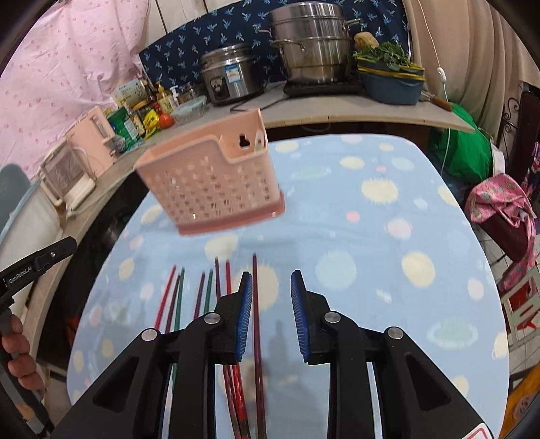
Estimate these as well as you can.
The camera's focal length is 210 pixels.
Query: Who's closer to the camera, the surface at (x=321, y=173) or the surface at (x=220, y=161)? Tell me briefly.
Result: The surface at (x=220, y=161) is closer.
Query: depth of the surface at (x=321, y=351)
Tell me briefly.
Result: Estimated at 2.5 inches.
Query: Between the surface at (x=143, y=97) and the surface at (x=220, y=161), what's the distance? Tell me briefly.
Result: Best guess: 45.0 inches.
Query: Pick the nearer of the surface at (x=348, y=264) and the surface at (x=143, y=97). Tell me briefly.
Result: The nearer one is the surface at (x=348, y=264).
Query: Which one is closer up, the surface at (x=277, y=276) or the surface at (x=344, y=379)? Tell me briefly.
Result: the surface at (x=344, y=379)
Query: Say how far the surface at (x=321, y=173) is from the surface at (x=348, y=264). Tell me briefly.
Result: Estimated: 7.4 inches.
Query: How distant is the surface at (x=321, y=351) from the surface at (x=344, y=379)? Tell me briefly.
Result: Around 0.7 inches, point to point.
